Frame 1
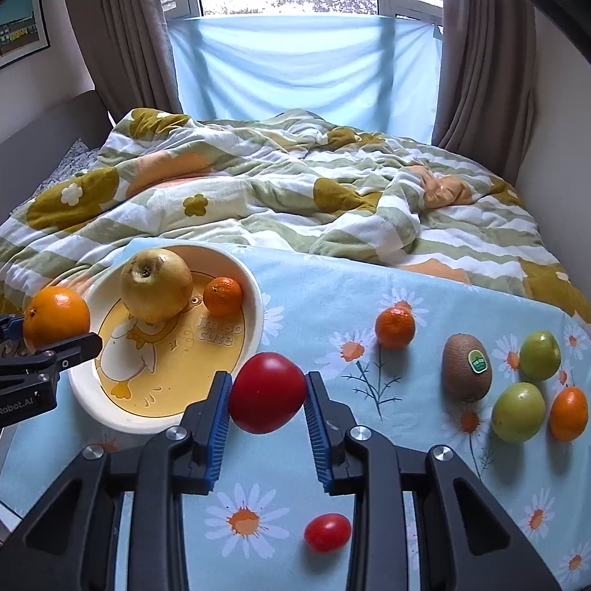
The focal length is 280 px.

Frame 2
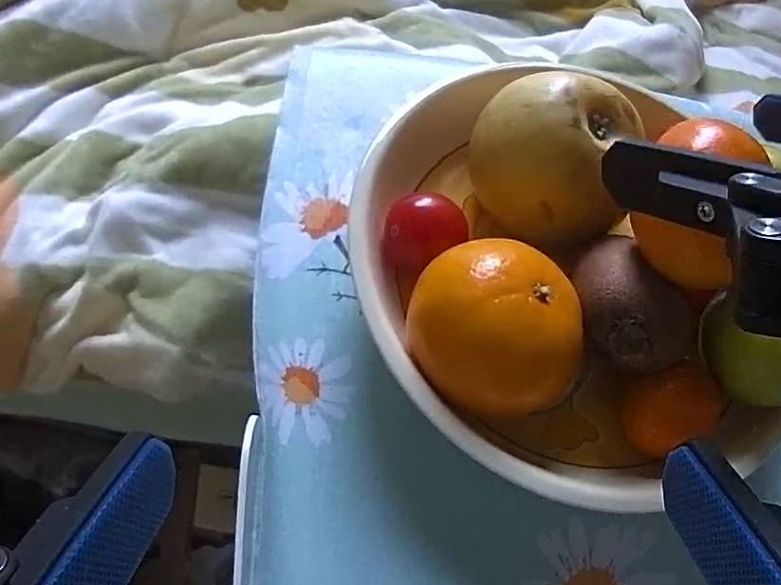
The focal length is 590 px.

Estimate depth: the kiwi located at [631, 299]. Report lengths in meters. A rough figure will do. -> 0.18
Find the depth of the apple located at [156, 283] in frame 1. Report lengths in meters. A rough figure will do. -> 0.23
